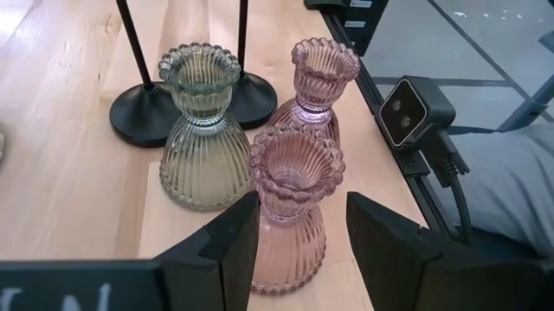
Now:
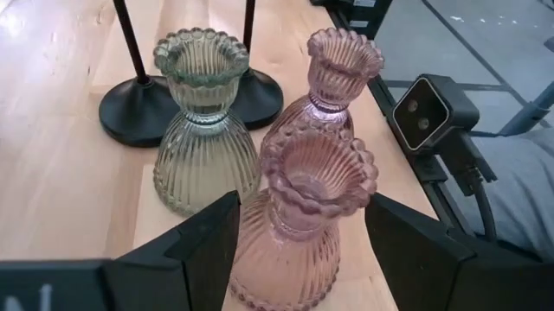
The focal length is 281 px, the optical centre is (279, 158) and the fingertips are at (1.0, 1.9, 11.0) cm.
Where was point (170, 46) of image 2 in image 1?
[171, 59]
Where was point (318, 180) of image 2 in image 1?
[299, 173]
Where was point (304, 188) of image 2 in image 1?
[286, 180]
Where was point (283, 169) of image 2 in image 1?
[265, 164]
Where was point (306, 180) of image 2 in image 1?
[288, 174]
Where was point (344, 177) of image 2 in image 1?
[319, 170]
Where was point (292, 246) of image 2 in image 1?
[277, 231]
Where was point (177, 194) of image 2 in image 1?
[181, 189]
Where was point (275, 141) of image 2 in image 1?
[259, 140]
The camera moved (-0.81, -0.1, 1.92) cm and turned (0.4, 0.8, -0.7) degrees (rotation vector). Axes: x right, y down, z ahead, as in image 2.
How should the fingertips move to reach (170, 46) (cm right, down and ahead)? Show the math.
In image 1: (171, 59)
Lens distortion: small
Without the rotation = (171, 59) rotated by (-0.4, -0.8, 0.7) degrees = (168, 59)
Parallax in y = 59 − 46 = 13 px
Pixels from centre = 59 − 158 = -99 px
Depth = (focal length × move down − pixels from centre × move ahead) ÷ parallax = (281 × (-0.1) − (-99) × 1.92) ÷ 13 = (-28.1 − (-190.08)) ÷ 13 = 161.98 ÷ 13 = 12.5 cm
Right of the camera = (x − centre x) × depth ÷ focal length = (170 − 279) × 12.5 ÷ 281 = -4.8 cm
Down from the camera = (y − centre y) × depth ÷ focal length = (46 − 158) × 12.5 ÷ 281 = -5.0 cm
Offset = (right, down, depth) − fingertips = (-4.8, -5.0, 12.5) − (1.0, 1.9, 11.0) = (-5.8, -6.9, 1.5) cm
Between the fingers? no
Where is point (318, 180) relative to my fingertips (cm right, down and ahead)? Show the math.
In image 1: (299, 173)
Lens distortion: small
Without the rotation = (299, 173) rotated by (-0.4, -0.8, 0.7) degrees = (295, 175)
Parallax in x = 295 − 318 = -23 px
Pixels from centre = 295 − 279 = 16 px
Depth = (focal length × move right − pixels from centre × move ahead) ÷ parallax = (281 × (-0.81) − 16 × 1.92) ÷ (-23) = (-227.61 − 30.72) ÷ (-23) = -258.33 ÷ (-23) = 11.2 cm
Right of the camera = (x − centre x) × depth ÷ focal length = (318 − 279) × 11.2 ÷ 281 = 1.6 cm
Down from the camera = (y − centre y) × depth ÷ focal length = (180 − 158) × 11.2 ÷ 281 = 0.9 cm
Offset = (right, down, depth) − fingertips = (1.6, 0.9, 11.2) − (1.0, 1.9, 11.0) = (0.6, -1.0, 0.2) cm
Between the fingers? maybe
